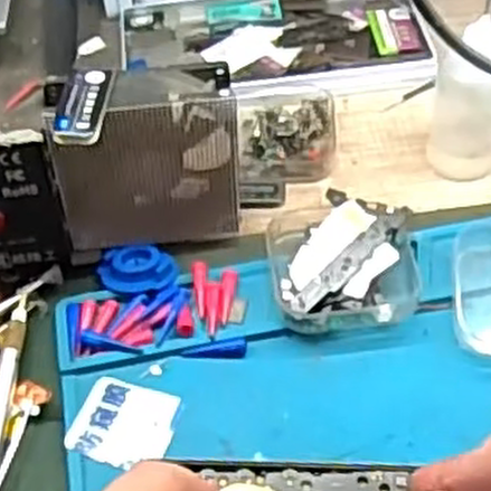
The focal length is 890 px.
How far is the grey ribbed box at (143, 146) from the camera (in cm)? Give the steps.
Edge pixels: (50, 154), (238, 154)
Physical span ≈ 8.6 cm
Span in the image = 238 - 50 = 188 px
Depth = focal length × physical span / span in the image = 890 × 8.6 / 188 = 40.7 cm
